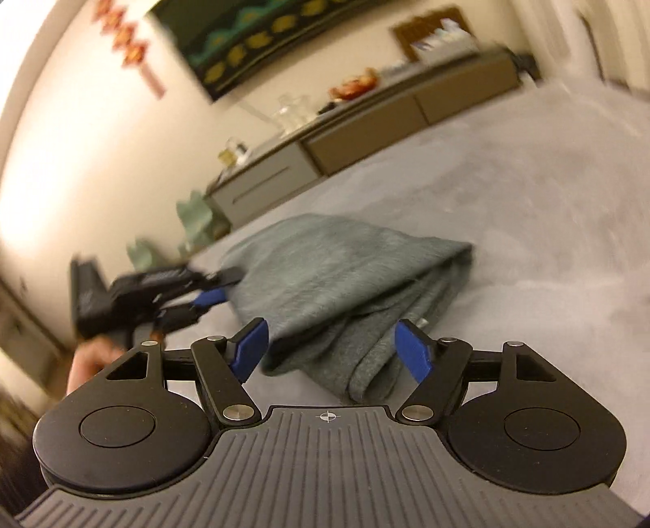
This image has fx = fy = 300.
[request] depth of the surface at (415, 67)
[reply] approximately 129.2 cm
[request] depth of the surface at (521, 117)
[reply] approximately 40.8 cm
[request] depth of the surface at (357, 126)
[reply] approximately 135.4 cm
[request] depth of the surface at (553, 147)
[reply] approximately 31.1 cm
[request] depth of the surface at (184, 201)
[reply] approximately 201.4 cm
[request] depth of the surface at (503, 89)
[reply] approximately 116.3 cm
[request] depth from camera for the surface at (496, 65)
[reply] approximately 109.2 cm
